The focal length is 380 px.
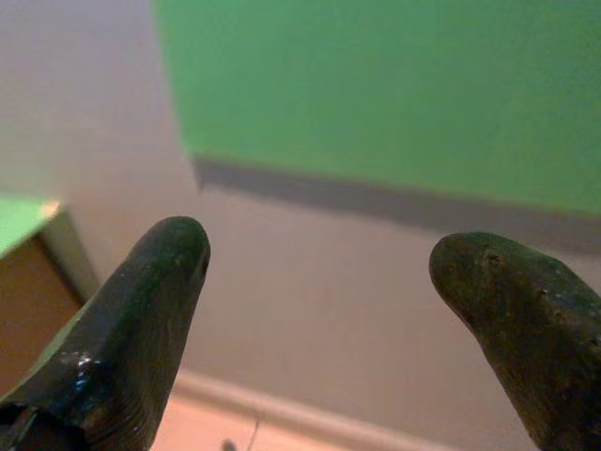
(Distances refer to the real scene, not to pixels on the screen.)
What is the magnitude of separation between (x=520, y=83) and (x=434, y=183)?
0.11 meters

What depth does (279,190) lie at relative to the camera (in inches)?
16.48

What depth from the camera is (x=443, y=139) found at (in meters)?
0.33

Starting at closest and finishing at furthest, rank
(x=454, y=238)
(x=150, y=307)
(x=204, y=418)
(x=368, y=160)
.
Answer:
(x=150, y=307), (x=454, y=238), (x=368, y=160), (x=204, y=418)

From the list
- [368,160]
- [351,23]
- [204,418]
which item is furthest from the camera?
[204,418]

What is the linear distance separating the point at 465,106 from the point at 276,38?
165mm

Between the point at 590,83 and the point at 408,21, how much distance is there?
0.454 feet

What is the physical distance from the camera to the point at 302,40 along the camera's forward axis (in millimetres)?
311

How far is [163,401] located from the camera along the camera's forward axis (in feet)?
0.24

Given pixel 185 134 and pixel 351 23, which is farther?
pixel 185 134

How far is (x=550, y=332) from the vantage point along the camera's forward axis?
0.06 metres

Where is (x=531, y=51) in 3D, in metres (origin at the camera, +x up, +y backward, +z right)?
(0.124, -0.270, 0.168)

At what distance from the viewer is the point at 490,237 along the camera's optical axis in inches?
3.34

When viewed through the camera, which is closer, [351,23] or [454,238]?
[454,238]

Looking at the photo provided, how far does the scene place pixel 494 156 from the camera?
0.32 meters

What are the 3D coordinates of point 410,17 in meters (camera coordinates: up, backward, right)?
(0.152, -0.279, 0.083)

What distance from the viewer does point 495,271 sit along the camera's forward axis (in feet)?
0.26

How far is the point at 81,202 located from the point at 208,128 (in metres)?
0.28

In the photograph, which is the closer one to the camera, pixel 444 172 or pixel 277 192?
pixel 444 172

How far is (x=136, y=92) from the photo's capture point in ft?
1.30

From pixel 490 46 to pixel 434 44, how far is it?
0.130 ft

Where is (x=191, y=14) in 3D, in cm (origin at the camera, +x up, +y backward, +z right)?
(18.0, -32.6, -9.3)

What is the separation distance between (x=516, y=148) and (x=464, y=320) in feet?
0.91
